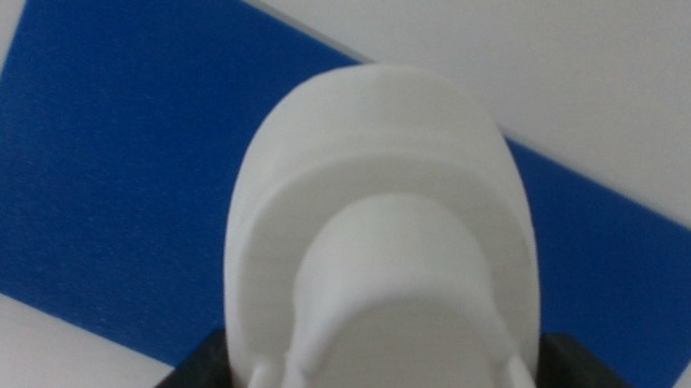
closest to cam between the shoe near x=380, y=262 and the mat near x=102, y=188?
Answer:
The shoe is closer.
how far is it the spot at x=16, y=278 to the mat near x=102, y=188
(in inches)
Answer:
Approximately 1.5 in.
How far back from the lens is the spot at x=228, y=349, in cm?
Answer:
10.5 cm or so.
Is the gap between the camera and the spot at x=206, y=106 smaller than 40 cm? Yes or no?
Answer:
Yes.
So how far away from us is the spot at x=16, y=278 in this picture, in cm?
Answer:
Around 18.9 cm.
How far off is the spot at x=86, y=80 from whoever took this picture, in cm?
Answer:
About 17.5 cm.
